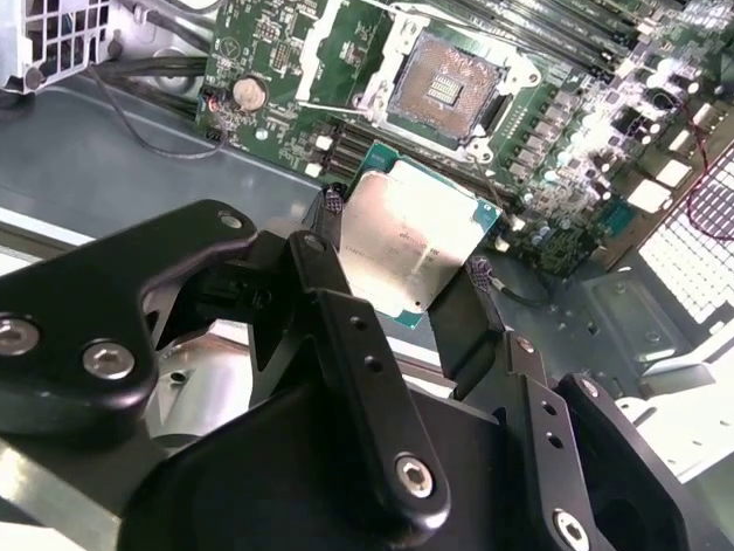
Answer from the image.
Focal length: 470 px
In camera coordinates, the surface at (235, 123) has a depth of 30.6cm.
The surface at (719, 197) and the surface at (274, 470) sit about 31.1cm from each other.
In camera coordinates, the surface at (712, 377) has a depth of 23.4cm.
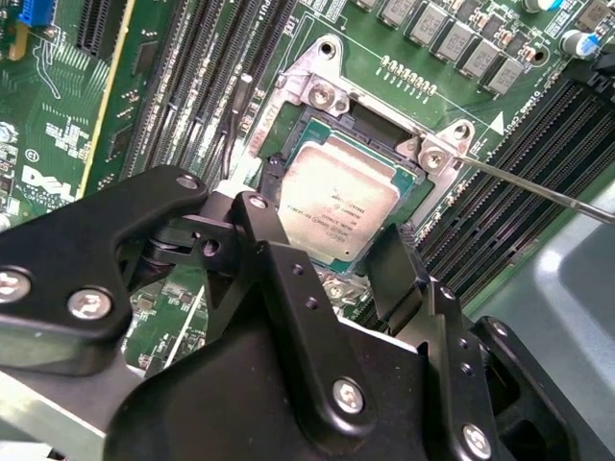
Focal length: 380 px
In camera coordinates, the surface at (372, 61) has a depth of 12.6cm.
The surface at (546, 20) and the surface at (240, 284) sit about 12.4cm from each other.
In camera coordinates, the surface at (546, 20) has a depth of 11.8cm.
